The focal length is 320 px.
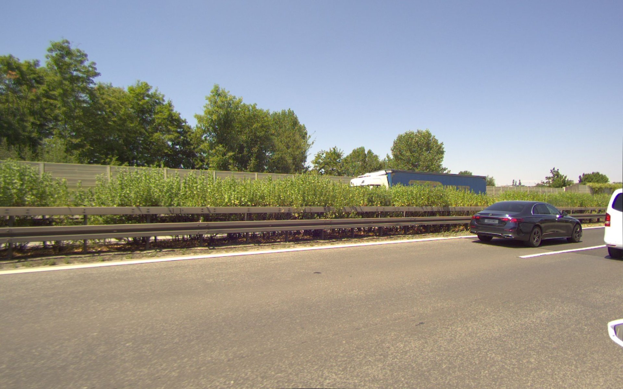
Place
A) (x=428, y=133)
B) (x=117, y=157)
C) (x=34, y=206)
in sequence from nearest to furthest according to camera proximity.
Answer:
(x=34, y=206) → (x=117, y=157) → (x=428, y=133)

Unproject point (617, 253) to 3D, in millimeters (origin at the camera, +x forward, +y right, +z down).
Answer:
(7642, 7272, 1291)

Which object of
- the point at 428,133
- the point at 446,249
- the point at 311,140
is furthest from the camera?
the point at 428,133

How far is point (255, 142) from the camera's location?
35398 mm

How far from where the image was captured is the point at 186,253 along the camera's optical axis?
7.74 metres

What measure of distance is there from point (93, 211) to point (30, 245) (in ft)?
8.57

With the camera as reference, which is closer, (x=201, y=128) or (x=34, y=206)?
(x=34, y=206)

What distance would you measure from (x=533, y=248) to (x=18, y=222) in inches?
527

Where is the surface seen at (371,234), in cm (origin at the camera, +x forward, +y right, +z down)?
(1179, 214, 134)

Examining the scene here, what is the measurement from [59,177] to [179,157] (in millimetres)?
30000

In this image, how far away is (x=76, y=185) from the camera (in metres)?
8.30

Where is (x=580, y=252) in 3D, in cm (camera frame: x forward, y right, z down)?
(792, 662, 133)

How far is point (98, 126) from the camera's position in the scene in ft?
100

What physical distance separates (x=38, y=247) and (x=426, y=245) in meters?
10.7

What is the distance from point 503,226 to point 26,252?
12.4 meters

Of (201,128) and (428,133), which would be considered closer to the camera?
(201,128)

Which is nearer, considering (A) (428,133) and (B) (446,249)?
(B) (446,249)

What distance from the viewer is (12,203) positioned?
7.09 metres

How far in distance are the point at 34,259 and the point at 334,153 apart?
129 feet

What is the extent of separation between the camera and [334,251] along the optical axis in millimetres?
8659

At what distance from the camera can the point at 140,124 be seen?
3466 centimetres

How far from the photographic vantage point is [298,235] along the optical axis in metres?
11.1

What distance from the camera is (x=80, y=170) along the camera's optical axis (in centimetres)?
2396
